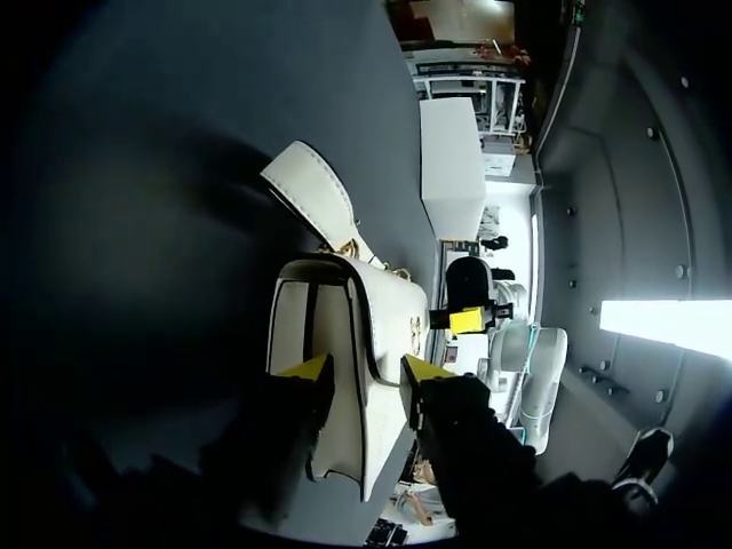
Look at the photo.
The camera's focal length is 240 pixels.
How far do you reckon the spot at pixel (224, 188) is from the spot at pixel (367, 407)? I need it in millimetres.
121
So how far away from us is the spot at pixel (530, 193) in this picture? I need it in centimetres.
476.5
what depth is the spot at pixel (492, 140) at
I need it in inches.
153.3
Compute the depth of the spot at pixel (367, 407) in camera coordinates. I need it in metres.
0.100
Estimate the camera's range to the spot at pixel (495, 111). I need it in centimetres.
272.8
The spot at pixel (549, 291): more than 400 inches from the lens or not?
No
